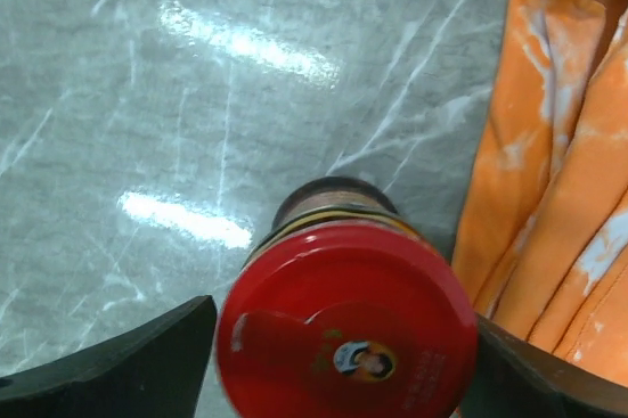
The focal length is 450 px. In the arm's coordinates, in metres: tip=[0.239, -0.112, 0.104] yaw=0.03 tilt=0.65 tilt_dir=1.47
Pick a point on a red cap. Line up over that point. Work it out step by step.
Red cap: pixel (347, 362)
Going straight down, the gripper lands at: (329, 309)
Error right in the image ≈ 0.002 m
Error up in the image ≈ 0.002 m
Image right, in the arm's axes = (cos(yaw), sin(yaw)) = (cos(0.03), sin(0.03)) = (1.000, 0.030)
Image up, in the arm's axes = (-sin(yaw), cos(yaw)) = (-0.030, 1.000)
Move = error right * image right + error up * image up = 0.002 * (1.000, 0.030) + 0.002 * (-0.030, 1.000) = (0.002, 0.002) m
Target = tip + move = (0.239, -0.112) + (0.002, 0.002) = (0.241, -0.110) m
Distance to move = sqrt(0.002^2 + 0.002^2) = 0.003 m
Lined up to begin with (within 0.02 m)? 0.003 < 0.02, so yes
